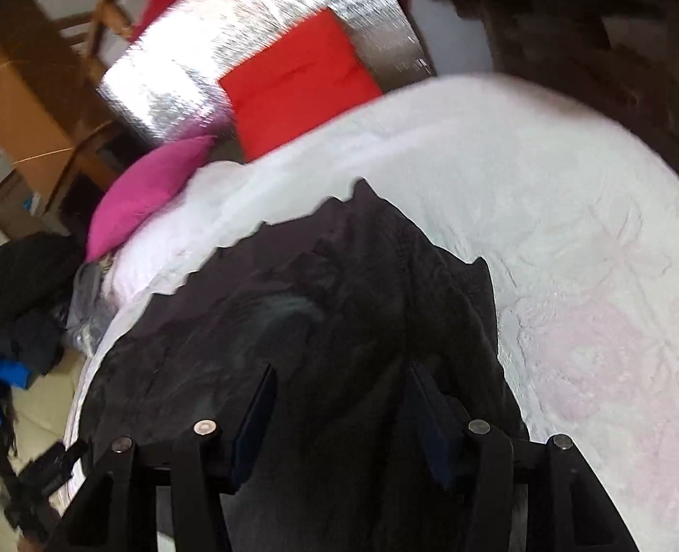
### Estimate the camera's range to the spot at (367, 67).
72.3cm

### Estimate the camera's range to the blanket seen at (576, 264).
17.3cm

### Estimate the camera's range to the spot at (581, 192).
20.2cm

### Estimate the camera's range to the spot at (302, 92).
64.4cm

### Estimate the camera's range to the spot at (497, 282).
20.0cm

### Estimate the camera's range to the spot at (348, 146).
45.5cm

